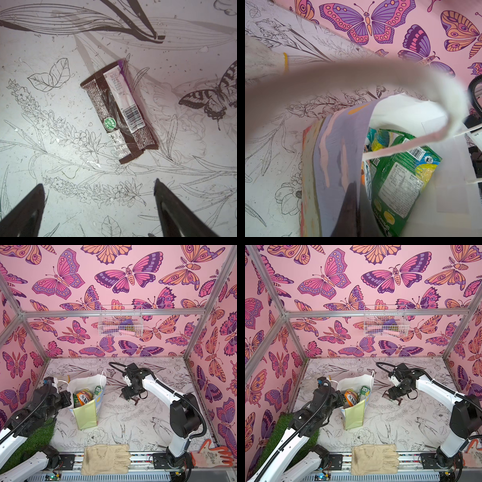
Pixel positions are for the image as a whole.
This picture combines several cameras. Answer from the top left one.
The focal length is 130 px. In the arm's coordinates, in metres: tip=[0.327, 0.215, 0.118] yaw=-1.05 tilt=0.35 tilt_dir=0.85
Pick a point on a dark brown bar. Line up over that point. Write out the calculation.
Dark brown bar: at (117, 112)
Spot straight below the gripper: (105, 140)
Offset right in the picture ~ 0.016 m
Offset up in the picture ~ 0.043 m
Picture right, in the arm's axes = (cos(yaw), sin(yaw)) = (cos(-1.05), sin(-1.05)) = (0.498, -0.867)
Picture up, in the arm's axes = (-sin(yaw), cos(yaw)) = (0.867, 0.498)
Move = offset right * picture right + offset up * picture up = 0.016 * (0.498, -0.867) + 0.043 * (0.867, 0.498) = (0.045, 0.008) m
Goal = tip + move = (0.327, 0.215) + (0.045, 0.008) = (0.372, 0.223) m
Distance to move = sqrt(0.045**2 + 0.008**2) = 0.046 m
Lined up before the move (within 0.02 m)? 0.046 >= 0.02, so no
